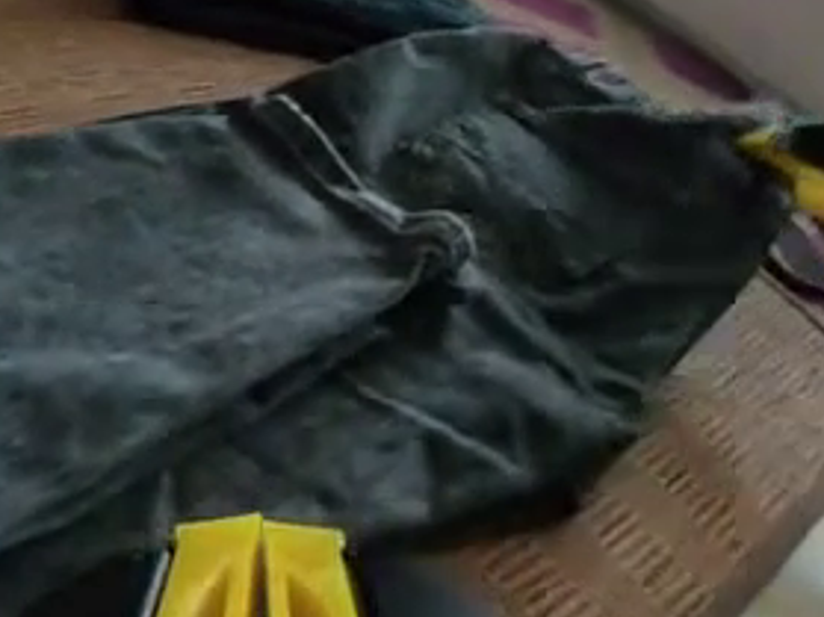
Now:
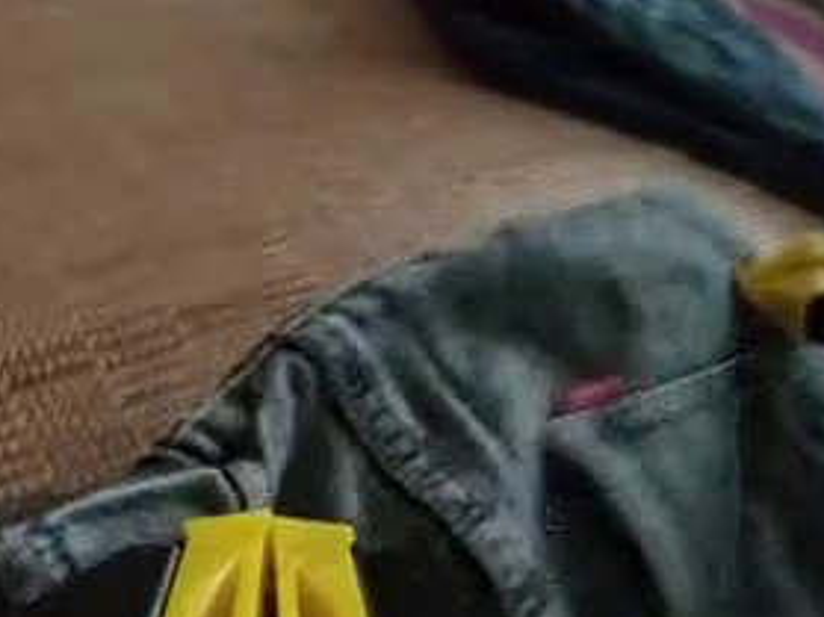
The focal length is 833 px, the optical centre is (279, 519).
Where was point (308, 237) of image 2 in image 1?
out of view
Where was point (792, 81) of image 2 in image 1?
[462, 15]
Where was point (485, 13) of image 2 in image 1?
out of view
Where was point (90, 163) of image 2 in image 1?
out of view
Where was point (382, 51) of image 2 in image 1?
[62, 6]
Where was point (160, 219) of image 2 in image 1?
out of view
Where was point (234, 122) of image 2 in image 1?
out of view
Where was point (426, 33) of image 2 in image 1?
out of view
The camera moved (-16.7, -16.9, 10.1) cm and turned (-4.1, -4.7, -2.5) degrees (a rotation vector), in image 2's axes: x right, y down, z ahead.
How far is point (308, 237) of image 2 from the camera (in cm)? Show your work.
Same point in image 1: out of view, so can't triangulate
Estimated depth ≈ 33.4 cm
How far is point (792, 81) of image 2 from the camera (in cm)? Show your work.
Same point in image 1: (462, 15)
Lens distortion: too large to triangulate
Estimated depth ≈ 51.6 cm
